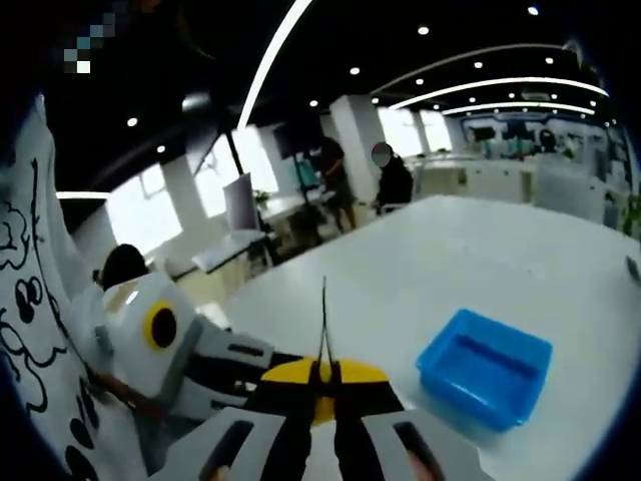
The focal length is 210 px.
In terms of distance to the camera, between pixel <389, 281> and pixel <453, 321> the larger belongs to pixel <389, 281>.
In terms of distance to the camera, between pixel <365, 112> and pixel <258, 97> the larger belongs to pixel <365, 112>.
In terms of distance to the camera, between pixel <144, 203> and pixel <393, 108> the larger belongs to pixel <393, 108>.
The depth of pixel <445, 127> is 4.78 m.
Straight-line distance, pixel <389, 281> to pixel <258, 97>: 4.08 m.
